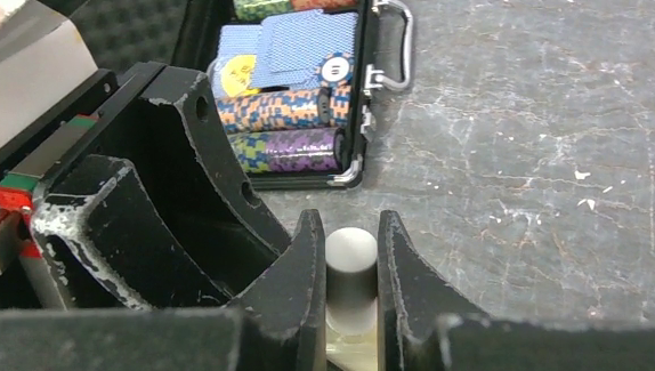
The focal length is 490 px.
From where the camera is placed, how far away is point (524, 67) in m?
0.44

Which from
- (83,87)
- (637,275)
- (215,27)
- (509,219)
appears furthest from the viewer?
(215,27)

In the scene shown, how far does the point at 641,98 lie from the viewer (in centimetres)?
38.8

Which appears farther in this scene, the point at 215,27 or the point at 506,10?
the point at 215,27

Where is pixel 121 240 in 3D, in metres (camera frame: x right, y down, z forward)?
(-0.043, 0.011, 0.108)

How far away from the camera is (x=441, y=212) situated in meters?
0.42

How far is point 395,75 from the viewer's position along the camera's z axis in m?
0.48

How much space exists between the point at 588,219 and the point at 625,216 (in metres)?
0.03

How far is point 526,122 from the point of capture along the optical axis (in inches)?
16.46

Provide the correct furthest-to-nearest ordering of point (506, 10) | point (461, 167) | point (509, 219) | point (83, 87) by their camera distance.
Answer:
point (506, 10), point (461, 167), point (509, 219), point (83, 87)

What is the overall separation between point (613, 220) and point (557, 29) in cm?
18.8

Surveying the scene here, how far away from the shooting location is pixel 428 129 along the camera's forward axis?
1.478 feet

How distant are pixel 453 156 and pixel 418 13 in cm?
17.1

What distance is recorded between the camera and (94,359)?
0.112 ft

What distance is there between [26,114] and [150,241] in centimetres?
4.0

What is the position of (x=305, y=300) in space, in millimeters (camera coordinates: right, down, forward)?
(-4, 19, 83)

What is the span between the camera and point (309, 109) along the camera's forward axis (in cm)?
45.4

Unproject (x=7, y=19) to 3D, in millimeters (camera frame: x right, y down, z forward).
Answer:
(-47, -24, 75)

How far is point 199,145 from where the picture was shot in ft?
0.45

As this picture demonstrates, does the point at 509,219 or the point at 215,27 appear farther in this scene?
the point at 215,27

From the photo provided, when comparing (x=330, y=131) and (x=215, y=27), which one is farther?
(x=215, y=27)

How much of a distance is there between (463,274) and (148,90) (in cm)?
31.8

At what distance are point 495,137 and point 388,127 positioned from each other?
101mm
